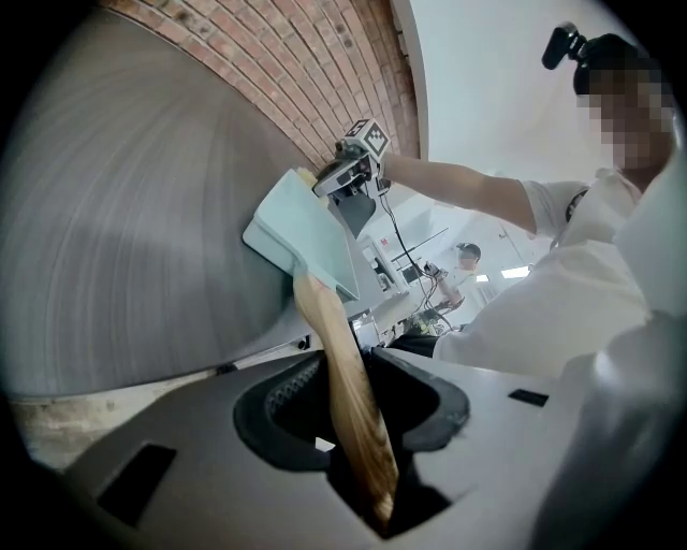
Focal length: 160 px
depth from camera for the spot at [360, 139]
1) 248 mm
2) 128 mm
Answer:
1
Compute the depth of the spot at [249, 163] in camera coordinates.
1) 358 mm
2) 220 mm
Answer:
2
how far apart the spot at [249, 163] and the spot at [452, 136]
1) 1228 mm
2) 666 mm
Answer:
1
What's the spatial distance between the spot at [265, 187] and the spot at [323, 140]?
1) 697 mm
2) 2207 mm
3) 391 mm
4) 1240 mm
Answer:
1
Can you see whether the spot at [323, 140] or the spot at [440, 170] is farther from the camera?
1) the spot at [323, 140]
2) the spot at [440, 170]
Answer:
1
What's the distance from my viewpoint to the spot at [452, 136]?
1) 751 mm
2) 438 mm
3) 1289 mm
Answer:
1
